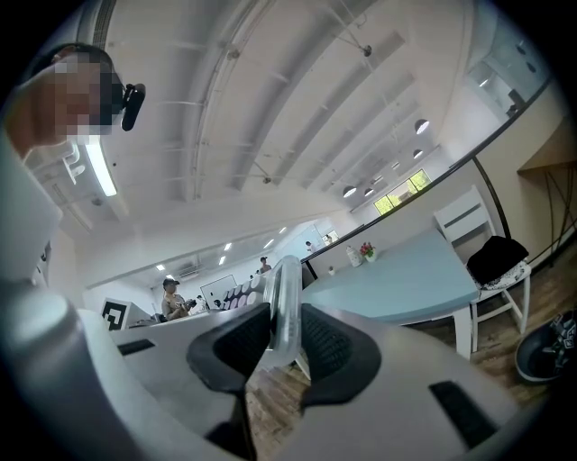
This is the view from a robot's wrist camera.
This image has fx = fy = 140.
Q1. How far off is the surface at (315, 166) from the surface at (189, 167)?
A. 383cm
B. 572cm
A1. A

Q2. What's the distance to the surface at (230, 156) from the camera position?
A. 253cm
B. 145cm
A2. A

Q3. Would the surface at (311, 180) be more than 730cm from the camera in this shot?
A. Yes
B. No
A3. B

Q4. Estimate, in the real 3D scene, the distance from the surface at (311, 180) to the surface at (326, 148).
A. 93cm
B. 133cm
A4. B

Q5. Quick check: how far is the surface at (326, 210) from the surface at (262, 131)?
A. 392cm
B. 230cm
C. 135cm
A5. A

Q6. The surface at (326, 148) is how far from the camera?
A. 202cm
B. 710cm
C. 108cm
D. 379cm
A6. D

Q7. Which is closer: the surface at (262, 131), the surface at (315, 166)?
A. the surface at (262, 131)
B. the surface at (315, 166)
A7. A

